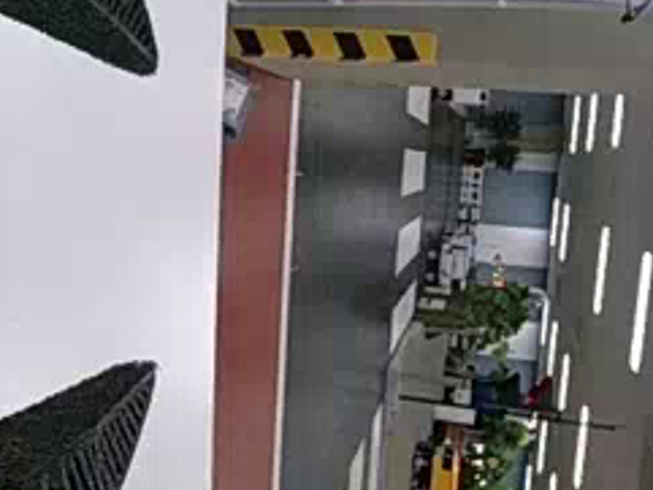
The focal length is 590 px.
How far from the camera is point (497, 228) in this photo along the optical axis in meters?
12.365

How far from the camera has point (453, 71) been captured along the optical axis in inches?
85.48

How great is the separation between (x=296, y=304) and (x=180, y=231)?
121.99 inches

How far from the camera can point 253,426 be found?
3194 millimetres

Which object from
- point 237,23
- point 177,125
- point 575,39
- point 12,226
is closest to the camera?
point 12,226

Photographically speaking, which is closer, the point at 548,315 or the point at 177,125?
the point at 177,125

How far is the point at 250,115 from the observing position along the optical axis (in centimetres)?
267.5

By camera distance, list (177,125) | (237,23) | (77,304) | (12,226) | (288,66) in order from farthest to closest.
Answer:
(288,66), (237,23), (177,125), (77,304), (12,226)

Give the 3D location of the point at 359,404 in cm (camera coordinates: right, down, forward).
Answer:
(31.3, 146.2, 545.2)

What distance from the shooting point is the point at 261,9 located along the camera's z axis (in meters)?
2.061

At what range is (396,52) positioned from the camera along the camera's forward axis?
6.514ft

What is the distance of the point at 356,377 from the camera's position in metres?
5.187

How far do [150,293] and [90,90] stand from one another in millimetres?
151

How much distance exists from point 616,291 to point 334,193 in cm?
487.0

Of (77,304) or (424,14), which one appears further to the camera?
(424,14)

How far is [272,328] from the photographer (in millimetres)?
3238

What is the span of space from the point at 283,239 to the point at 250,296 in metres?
0.384

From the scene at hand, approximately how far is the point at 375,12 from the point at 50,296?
1845 mm

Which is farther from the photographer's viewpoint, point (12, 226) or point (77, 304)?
point (77, 304)

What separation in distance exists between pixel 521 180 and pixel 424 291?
432.2cm

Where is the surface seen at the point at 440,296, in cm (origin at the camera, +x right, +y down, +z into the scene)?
(184.6, 82.4, 936.9)

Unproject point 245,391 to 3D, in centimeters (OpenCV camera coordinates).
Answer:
(-40.2, 74.0, 307.4)

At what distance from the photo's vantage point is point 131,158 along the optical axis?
0.398 metres
